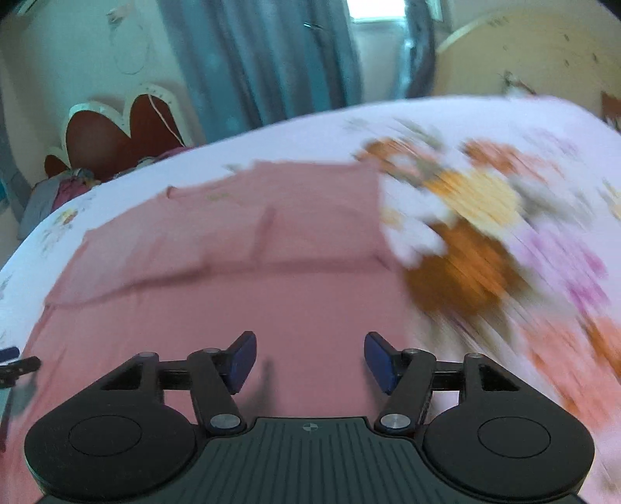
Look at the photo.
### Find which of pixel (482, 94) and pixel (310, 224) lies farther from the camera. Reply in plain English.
That's pixel (482, 94).

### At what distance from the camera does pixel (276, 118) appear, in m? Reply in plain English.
About 1.316 m from the camera.

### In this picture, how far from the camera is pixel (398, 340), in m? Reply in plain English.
0.189 m.

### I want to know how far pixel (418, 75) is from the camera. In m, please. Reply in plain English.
Roughly 1.041 m from the viewpoint.

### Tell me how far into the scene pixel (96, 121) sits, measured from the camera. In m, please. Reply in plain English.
The camera is 1.283 m from pixel (96, 121).

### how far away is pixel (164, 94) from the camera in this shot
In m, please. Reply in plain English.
Close to 1.224 m.

